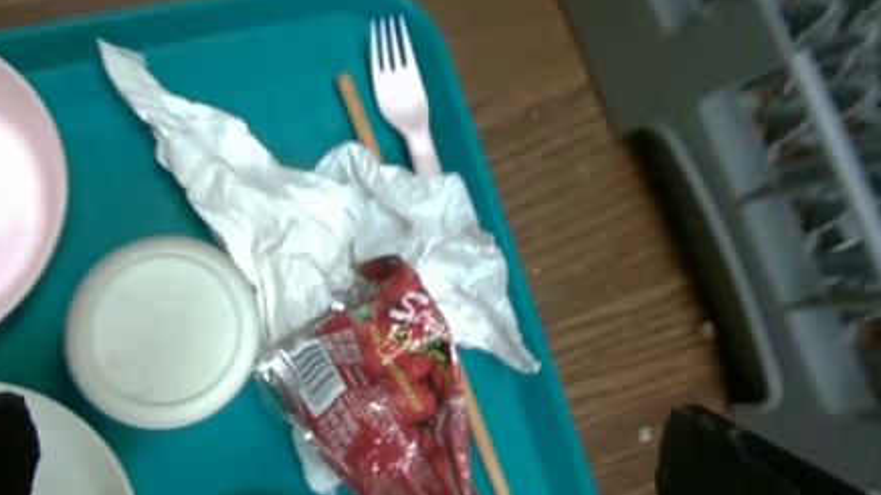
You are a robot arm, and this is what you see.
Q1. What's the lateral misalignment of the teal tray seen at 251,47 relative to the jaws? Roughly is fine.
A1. Left 46 millimeters

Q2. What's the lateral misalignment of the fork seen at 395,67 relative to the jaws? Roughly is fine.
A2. Right 22 millimeters

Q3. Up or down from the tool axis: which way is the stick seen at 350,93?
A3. Down

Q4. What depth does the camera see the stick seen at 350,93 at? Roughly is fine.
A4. 311 millimeters

